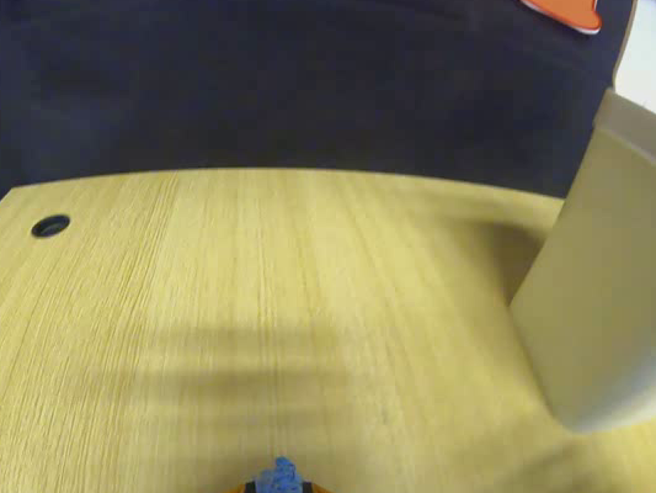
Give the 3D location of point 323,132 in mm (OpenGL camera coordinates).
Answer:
(-3, 165, -481)

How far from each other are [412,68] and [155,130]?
0.322m

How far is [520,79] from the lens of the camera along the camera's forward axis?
453 millimetres

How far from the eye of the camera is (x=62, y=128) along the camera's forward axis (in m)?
0.354

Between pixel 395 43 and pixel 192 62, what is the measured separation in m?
0.235

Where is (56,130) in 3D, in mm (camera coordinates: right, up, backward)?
(-292, 169, -352)

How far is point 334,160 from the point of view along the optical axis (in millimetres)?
513

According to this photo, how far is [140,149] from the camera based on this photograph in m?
0.413

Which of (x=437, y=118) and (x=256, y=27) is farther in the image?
(x=437, y=118)

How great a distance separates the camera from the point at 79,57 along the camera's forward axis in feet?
1.020

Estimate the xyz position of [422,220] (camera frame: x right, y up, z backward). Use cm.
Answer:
(10.1, 3.5, -41.5)

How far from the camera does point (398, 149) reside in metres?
0.535

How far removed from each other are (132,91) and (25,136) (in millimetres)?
137

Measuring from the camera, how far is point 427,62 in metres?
0.451

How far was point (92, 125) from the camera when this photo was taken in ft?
1.209

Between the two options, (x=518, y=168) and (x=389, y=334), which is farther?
(x=518, y=168)

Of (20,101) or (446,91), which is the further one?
(446,91)

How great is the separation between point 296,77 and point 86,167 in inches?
10.57

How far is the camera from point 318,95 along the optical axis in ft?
1.458

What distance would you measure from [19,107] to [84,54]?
0.098 meters

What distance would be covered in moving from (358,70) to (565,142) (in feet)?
1.127
